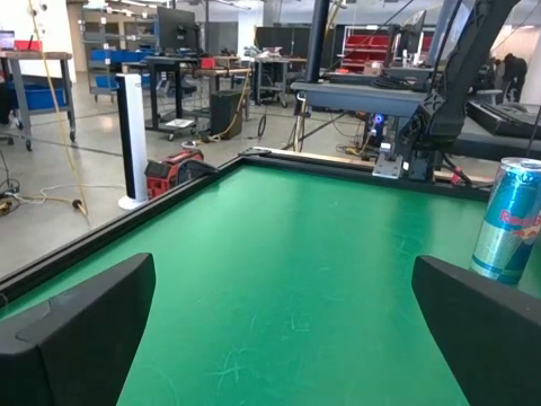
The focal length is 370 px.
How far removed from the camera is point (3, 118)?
3.153 meters

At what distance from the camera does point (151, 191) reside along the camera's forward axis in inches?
87.55

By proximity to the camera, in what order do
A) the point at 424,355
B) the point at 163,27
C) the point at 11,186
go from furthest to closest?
the point at 163,27, the point at 11,186, the point at 424,355

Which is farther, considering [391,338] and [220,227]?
[220,227]

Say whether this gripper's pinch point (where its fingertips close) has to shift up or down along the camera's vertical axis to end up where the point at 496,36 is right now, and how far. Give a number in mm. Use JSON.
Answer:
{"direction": "up", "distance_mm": 274}

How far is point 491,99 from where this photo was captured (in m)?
1.255

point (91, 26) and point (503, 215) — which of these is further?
point (91, 26)

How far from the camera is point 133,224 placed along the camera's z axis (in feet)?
1.620

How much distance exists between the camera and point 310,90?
1.031 m

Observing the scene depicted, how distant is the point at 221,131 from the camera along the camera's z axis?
369.5cm

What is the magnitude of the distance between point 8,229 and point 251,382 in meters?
2.260

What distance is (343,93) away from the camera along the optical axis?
91.1 centimetres

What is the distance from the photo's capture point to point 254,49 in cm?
475.3

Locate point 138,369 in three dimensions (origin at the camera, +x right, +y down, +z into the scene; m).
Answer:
(-0.104, 0.131, 0.280)

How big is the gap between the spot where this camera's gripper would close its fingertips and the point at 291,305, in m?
0.270

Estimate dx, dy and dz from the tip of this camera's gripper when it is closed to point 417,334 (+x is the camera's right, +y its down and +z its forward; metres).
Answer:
(0.130, 0.100, 0.228)

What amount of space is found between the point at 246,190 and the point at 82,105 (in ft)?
18.087

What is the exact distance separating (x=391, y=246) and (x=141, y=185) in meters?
2.154

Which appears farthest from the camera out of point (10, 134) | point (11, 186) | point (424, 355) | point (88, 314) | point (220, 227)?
point (10, 134)

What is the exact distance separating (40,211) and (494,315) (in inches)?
102.95

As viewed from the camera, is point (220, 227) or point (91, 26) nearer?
point (220, 227)

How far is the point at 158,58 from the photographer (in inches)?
145.47

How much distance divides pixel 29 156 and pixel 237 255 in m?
3.498

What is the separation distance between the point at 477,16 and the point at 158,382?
640 millimetres

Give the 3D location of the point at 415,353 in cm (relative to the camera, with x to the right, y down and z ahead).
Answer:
(12.3, 12.9, 31.5)

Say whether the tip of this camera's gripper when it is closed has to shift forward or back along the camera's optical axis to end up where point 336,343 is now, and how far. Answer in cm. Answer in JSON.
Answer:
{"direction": "forward", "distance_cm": 21.2}

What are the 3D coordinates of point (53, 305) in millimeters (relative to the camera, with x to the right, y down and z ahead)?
(-43, 20, 69)
